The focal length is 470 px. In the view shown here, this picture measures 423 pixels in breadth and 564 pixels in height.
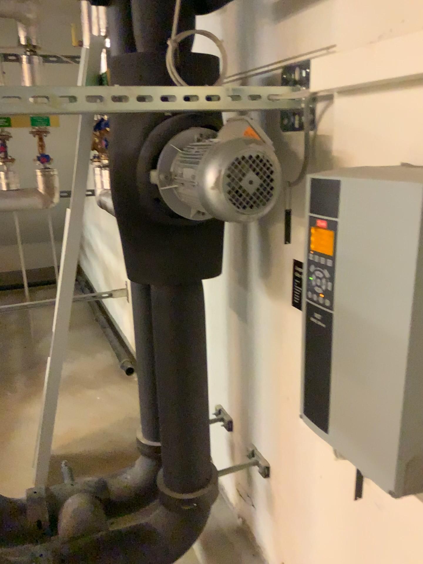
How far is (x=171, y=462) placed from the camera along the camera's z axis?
1405 millimetres

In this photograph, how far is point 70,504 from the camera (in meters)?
1.55

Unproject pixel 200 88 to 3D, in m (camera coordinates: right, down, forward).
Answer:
(-0.02, -0.41, 1.01)

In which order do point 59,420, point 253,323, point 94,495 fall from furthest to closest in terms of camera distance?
1. point 59,420
2. point 94,495
3. point 253,323

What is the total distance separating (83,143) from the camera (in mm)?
1802

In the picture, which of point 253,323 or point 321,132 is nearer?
point 321,132

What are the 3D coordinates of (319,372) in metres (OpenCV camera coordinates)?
(0.17, 0.15, 0.74)

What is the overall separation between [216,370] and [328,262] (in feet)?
4.13

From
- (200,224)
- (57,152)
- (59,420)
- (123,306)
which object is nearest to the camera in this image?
(200,224)

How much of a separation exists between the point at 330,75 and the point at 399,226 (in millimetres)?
383

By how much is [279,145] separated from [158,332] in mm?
597

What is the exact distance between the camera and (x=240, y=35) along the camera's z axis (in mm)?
1311

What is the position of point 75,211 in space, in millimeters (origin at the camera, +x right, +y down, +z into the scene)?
(-593, -281, 2043)

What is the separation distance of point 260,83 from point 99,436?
2.07 meters

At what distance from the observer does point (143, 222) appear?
114 cm

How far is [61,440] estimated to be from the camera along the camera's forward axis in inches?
98.6

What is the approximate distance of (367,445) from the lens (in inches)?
25.4

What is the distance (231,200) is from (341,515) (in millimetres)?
770

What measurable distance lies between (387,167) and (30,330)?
3805mm

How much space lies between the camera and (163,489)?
1453 millimetres

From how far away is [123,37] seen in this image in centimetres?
110

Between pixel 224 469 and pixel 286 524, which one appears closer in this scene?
pixel 286 524

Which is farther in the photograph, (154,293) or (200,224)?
(154,293)
